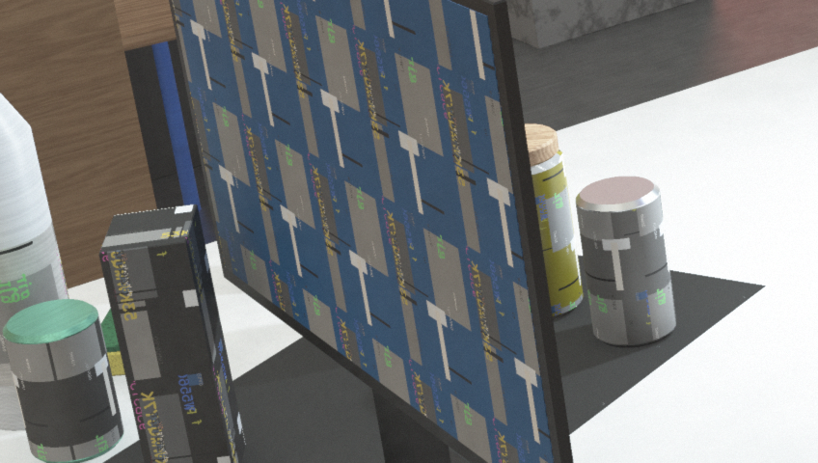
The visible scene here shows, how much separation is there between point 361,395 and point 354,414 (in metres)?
0.031

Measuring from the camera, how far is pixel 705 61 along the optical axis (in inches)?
183.73

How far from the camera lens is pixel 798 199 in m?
2.155

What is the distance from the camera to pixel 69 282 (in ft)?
11.094

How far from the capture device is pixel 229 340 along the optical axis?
2.064 metres

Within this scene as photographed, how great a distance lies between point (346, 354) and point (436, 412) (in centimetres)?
13.6

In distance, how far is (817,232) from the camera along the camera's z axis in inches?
81.92

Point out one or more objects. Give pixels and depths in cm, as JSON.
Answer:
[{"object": "can", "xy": [64, 381], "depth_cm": 186.1}]

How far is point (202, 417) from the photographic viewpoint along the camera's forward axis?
5.857ft

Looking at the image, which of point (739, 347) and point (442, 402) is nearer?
point (442, 402)

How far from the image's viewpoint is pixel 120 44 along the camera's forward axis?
3.318 metres

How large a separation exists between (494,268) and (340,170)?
20.4 centimetres

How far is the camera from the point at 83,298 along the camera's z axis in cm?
219.8

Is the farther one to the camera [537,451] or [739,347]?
[739,347]

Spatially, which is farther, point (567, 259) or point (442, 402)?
point (567, 259)

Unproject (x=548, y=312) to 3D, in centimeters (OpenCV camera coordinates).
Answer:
(7.7, 4.5, 136.6)

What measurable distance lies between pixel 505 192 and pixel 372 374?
0.313 meters

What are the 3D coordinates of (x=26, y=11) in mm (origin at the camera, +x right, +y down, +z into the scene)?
(-504, -291, 3246)
